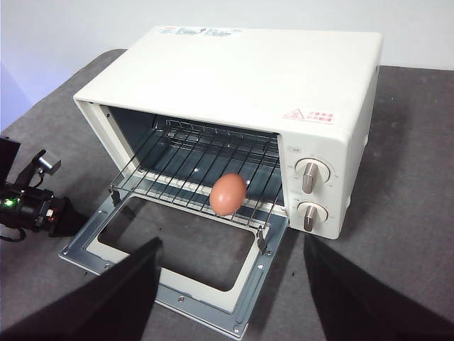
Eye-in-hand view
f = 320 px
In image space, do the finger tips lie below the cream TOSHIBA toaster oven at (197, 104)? Yep
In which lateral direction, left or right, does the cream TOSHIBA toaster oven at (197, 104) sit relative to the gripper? left
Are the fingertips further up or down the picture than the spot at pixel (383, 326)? Up
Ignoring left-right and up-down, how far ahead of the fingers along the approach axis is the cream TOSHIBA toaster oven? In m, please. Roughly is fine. 0.26
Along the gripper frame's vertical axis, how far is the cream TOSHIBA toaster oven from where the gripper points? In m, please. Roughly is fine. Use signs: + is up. +0.01
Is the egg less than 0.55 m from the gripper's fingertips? Yep
